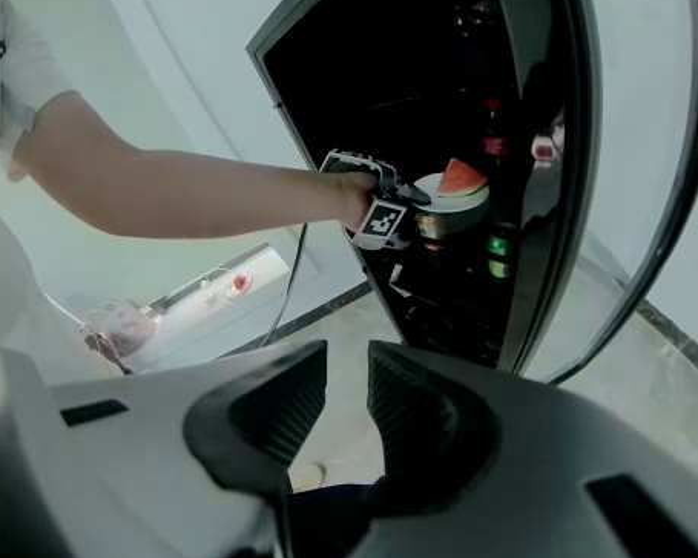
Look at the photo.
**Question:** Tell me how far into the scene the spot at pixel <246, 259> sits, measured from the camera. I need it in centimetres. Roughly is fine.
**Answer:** approx. 115 cm

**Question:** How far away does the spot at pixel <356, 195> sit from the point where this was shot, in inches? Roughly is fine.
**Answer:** approx. 11 in

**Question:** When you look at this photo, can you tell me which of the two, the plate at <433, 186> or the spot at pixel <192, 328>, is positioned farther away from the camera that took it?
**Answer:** the spot at pixel <192, 328>

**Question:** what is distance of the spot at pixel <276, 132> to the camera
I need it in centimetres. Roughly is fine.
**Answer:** approx. 62 cm

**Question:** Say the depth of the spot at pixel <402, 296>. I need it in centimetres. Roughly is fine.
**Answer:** approx. 67 cm

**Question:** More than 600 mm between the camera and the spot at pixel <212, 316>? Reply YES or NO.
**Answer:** YES

